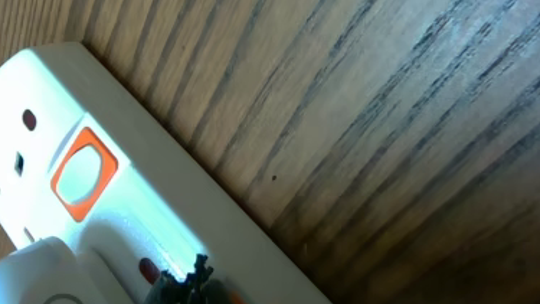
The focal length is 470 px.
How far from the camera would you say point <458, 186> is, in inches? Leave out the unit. 3.4
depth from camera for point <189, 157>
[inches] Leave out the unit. 4.7
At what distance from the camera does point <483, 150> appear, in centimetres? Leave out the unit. 8.4
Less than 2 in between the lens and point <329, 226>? No.
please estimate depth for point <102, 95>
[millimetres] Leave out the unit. 122
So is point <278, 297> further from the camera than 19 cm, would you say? No.
